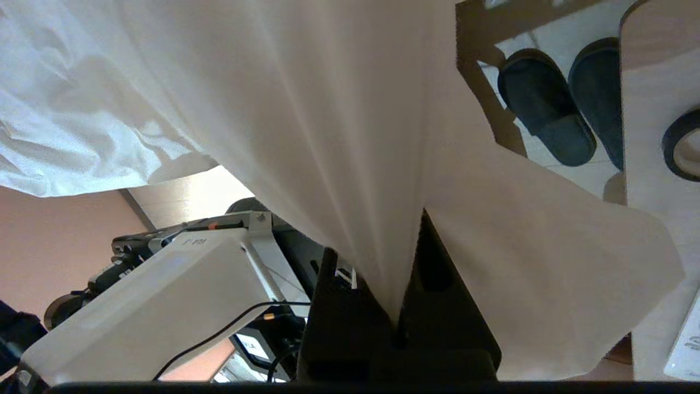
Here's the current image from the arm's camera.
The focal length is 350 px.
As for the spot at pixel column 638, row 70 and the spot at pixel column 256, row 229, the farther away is the spot at pixel column 256, row 229.
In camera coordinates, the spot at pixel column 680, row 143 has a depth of 11.3 in.
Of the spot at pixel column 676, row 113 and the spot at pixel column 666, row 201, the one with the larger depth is the spot at pixel column 666, row 201.
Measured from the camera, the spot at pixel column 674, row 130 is 11.2 in away.
